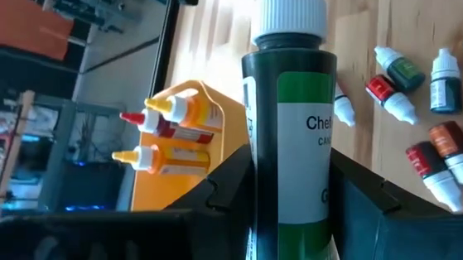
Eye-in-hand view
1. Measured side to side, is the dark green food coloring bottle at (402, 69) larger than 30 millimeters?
Nope.
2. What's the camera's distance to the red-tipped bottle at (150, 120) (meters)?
The depth is 0.318 meters.
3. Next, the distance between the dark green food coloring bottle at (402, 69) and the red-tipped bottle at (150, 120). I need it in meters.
0.271 meters or so.
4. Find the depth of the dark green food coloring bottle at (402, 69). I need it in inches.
Estimated at 8.2 inches.
